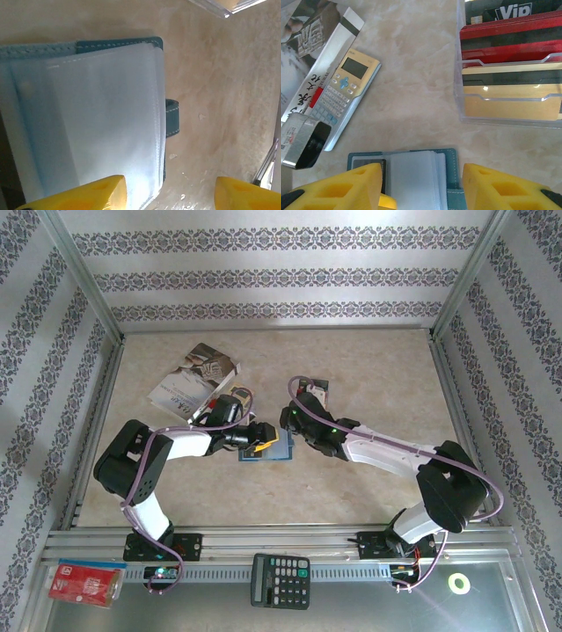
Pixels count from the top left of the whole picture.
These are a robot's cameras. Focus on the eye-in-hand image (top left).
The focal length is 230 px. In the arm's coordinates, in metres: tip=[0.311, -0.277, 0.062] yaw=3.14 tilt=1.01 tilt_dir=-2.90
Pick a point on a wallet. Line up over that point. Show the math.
Wallet: at (104, 109)
Where the gripper would land: (114, 164)
Error right in the image ≈ -0.002 m
Error up in the image ≈ 0.029 m
Image right, in the arm's axes = (cos(yaw), sin(yaw)) = (cos(3.14), sin(3.14)) = (-1.000, 0.002)
Image up, in the arm's axes = (-sin(yaw), cos(yaw)) = (-0.002, -1.000)
Move = error right × image right + error up × image up = -0.002 × (-1.000, 0.002) + 0.029 × (-0.002, -1.000) = (0.002, -0.029) m
Goal = tip + move = (0.311, -0.277) + (0.002, -0.029) = (0.313, -0.306) m
Length of the move = √(0.002² + (-0.029)²) = 0.029 m
Lined up already (within 0.02 m)? 0.029 ≥ 0.02, so no
